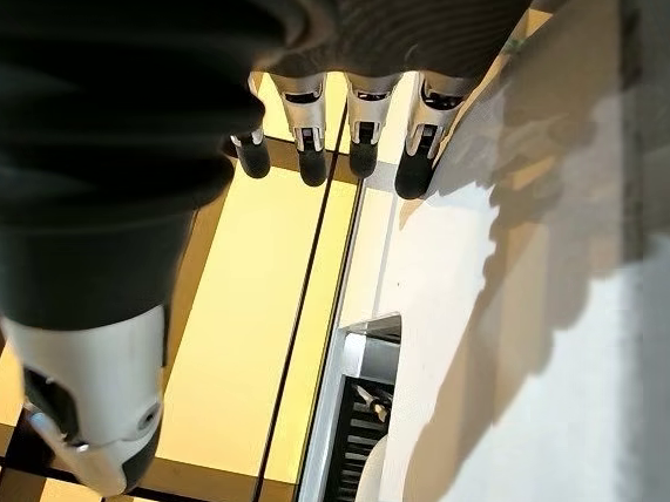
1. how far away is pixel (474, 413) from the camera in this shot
approx. 0.077 m
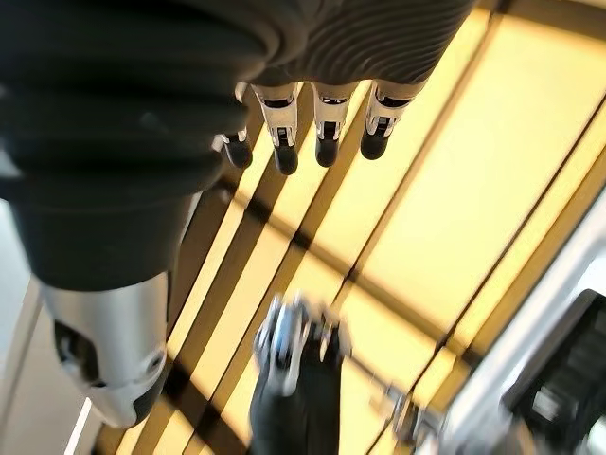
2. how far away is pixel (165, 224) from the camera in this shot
approx. 0.062 m
